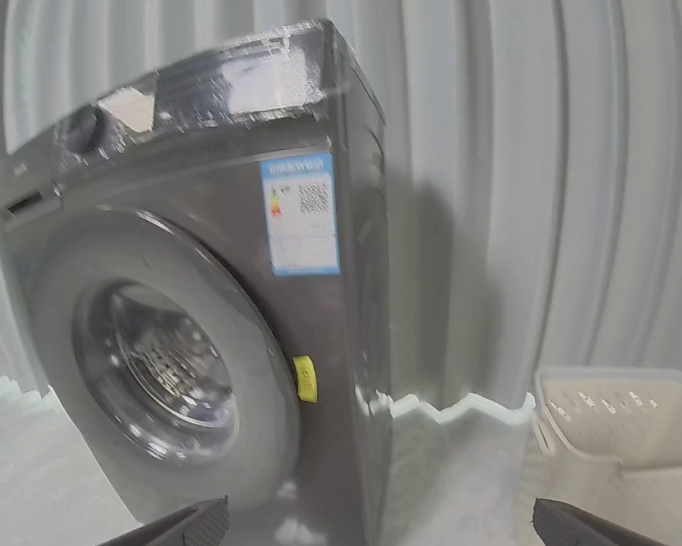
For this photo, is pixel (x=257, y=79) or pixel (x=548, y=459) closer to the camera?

pixel (x=257, y=79)

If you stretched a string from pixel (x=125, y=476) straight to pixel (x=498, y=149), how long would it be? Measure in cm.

113.3 centimeters

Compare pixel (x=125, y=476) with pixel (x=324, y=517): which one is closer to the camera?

pixel (x=324, y=517)

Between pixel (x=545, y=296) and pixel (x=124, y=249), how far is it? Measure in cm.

93.0 centimeters

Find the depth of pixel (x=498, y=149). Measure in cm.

77.1 centimeters

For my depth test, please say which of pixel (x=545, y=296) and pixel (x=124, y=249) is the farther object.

pixel (x=545, y=296)

